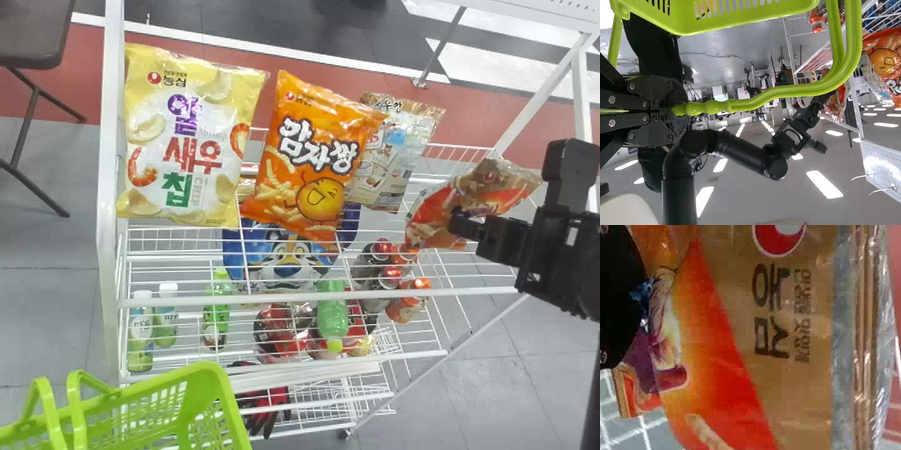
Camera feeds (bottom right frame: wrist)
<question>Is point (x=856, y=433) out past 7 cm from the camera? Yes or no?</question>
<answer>yes</answer>
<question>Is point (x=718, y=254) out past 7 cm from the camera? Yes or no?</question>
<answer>yes</answer>
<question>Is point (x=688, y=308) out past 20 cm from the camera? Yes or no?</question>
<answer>no</answer>
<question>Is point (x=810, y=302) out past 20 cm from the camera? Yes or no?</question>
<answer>no</answer>
